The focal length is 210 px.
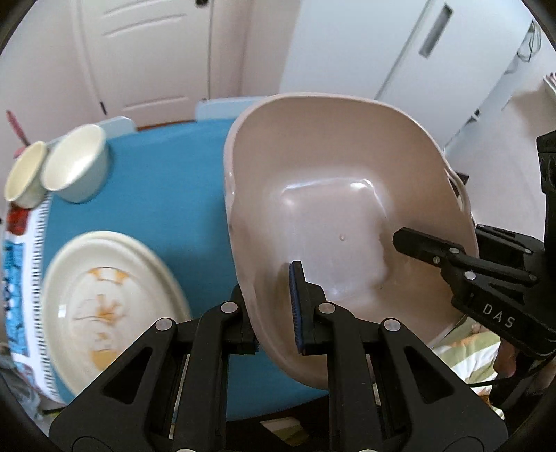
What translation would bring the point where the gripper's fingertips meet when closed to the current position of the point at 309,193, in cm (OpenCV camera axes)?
(2.6, -5.7, 3.7)

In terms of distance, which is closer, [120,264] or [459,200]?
[459,200]

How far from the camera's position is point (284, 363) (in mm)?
68

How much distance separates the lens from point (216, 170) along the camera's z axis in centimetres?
30.4

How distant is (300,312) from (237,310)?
2.4 centimetres

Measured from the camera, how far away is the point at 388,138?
0.139 metres

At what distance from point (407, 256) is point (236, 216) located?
0.150 m

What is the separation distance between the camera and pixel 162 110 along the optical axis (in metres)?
1.062

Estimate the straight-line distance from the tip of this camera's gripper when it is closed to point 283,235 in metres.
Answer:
0.034

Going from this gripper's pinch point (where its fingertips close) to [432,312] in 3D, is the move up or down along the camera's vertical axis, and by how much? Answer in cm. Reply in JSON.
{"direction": "down", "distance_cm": 3.0}

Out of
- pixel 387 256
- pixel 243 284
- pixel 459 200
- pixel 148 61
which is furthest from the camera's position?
pixel 148 61

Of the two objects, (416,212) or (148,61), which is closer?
(416,212)

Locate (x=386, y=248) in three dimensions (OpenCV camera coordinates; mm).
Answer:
(94, 22, 167)

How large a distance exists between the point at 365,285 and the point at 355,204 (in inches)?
2.63

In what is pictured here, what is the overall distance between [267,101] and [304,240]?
0.324ft

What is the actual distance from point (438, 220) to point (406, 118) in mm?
80

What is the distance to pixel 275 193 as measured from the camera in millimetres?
158

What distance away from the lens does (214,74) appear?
0.959 metres

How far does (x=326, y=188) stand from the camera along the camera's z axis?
170 mm

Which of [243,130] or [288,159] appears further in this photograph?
[288,159]

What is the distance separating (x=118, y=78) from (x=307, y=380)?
1.369 m

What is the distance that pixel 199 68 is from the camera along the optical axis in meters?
0.886

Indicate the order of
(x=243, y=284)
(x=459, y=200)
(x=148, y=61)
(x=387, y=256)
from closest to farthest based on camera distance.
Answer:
(x=243, y=284) < (x=459, y=200) < (x=387, y=256) < (x=148, y=61)

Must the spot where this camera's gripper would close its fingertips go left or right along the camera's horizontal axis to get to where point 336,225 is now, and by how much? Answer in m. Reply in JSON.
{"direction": "right", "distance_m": 0.047}

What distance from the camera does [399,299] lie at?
14.5cm

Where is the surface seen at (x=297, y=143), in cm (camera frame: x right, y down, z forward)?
(1.4, -5.3, 13.6)

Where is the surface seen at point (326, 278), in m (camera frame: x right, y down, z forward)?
(0.037, 0.042, 0.154)
